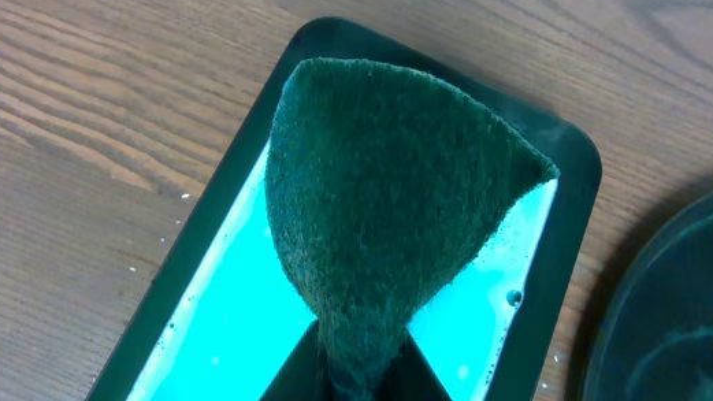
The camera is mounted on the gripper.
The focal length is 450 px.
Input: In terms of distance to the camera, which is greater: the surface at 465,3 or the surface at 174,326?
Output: surface at 465,3
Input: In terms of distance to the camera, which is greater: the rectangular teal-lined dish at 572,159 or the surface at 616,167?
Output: surface at 616,167
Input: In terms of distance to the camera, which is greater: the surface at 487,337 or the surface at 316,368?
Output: surface at 487,337
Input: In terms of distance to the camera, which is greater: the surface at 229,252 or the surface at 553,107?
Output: surface at 553,107
